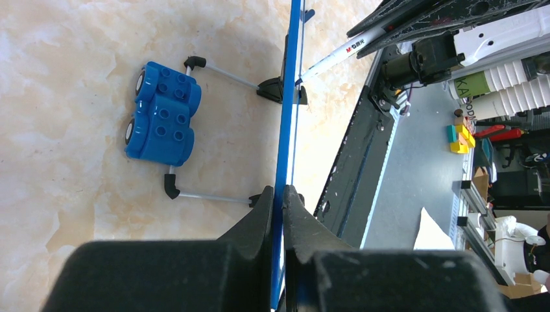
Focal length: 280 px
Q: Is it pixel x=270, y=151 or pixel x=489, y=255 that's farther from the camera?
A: pixel x=489, y=255
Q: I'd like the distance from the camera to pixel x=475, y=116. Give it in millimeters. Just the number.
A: 918
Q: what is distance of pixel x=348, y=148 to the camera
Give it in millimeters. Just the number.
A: 494
